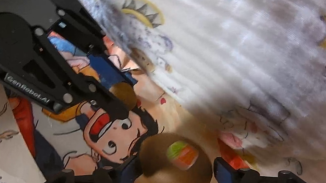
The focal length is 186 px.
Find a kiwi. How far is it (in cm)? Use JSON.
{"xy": [175, 167], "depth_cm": 11.9}
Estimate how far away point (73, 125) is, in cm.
15.8
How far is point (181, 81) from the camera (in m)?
0.132
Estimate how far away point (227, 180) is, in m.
0.105
